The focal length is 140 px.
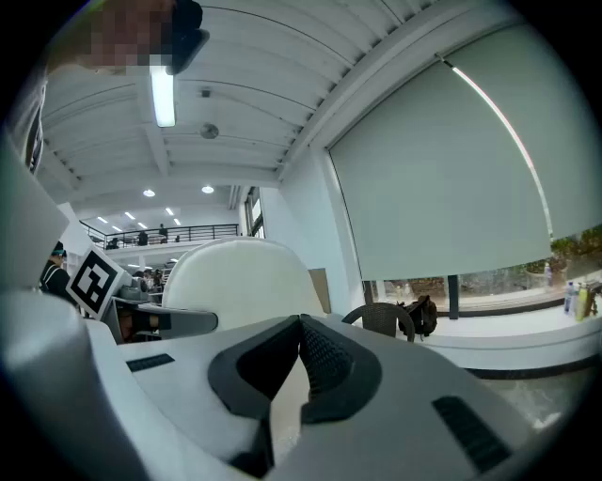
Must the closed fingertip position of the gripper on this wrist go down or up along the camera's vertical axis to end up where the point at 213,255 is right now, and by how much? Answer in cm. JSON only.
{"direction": "up", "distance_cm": 3.8}

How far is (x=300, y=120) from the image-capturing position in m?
1.540

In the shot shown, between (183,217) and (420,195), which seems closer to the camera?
(420,195)

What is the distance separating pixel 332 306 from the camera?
169.2cm

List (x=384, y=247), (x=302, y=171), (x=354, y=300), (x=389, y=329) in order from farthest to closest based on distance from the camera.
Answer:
1. (x=302, y=171)
2. (x=354, y=300)
3. (x=384, y=247)
4. (x=389, y=329)

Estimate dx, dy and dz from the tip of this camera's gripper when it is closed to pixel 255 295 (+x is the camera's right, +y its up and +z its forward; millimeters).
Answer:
(-67, -28, 110)

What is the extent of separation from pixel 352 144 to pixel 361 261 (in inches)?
54.73

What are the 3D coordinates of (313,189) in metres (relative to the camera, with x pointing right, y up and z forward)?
(0.165, 0.744, 1.797)

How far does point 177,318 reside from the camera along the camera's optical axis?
0.134 metres

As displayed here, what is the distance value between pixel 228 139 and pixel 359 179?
1816 mm

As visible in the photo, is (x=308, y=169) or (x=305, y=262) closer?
(x=308, y=169)

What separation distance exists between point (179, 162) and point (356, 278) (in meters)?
3.009

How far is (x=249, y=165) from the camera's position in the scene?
221.9 cm

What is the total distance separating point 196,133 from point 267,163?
49.29 inches

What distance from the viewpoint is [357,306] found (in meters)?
1.462

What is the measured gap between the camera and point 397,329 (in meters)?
0.913

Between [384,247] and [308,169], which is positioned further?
[308,169]

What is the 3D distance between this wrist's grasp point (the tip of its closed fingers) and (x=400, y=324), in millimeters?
1263

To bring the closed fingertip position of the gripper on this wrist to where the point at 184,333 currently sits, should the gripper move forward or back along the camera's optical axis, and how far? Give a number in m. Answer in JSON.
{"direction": "forward", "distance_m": 0.029}

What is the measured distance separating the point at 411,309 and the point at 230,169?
2.971 meters

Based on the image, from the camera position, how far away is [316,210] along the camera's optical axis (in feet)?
5.906

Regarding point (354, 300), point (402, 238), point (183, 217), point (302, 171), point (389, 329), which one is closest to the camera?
point (389, 329)

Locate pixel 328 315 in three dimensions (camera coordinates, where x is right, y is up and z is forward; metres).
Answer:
(0.341, -0.863, 1.637)

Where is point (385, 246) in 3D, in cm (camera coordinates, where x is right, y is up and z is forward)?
(82.0, -1.1, 126.9)

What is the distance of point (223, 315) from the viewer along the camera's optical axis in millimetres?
188

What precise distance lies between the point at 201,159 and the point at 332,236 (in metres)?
2.256

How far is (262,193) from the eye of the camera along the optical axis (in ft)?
11.593
